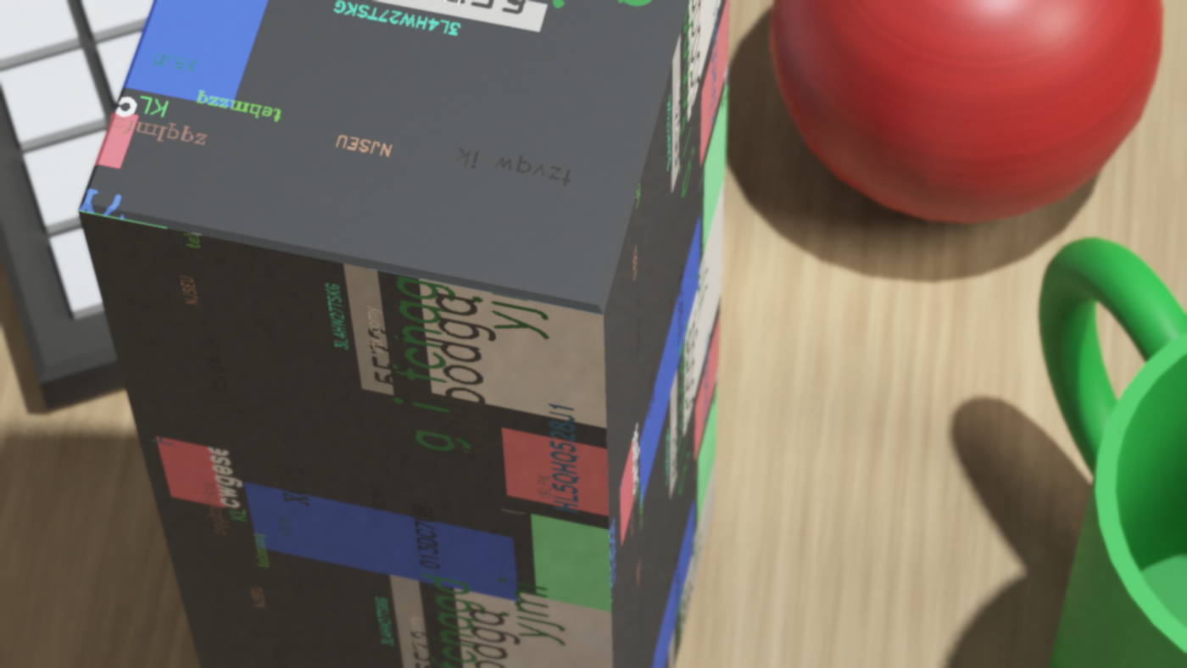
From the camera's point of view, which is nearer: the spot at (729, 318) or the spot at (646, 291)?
the spot at (646, 291)
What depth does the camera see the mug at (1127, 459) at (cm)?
57.4 cm
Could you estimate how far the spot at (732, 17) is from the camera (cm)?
69.5 cm
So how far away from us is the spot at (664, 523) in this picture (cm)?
55.9 cm
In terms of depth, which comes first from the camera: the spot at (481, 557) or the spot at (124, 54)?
the spot at (481, 557)
